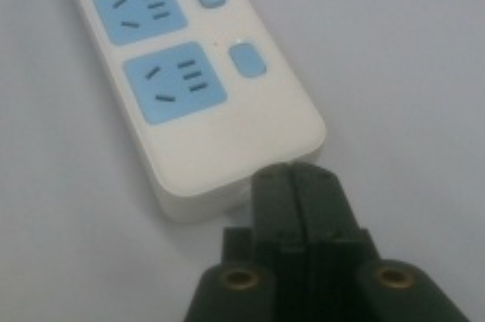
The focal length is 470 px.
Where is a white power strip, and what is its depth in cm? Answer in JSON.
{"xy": [221, 115], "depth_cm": 18.6}
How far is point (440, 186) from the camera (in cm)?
21.6
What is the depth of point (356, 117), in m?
0.230
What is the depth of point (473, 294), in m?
0.194
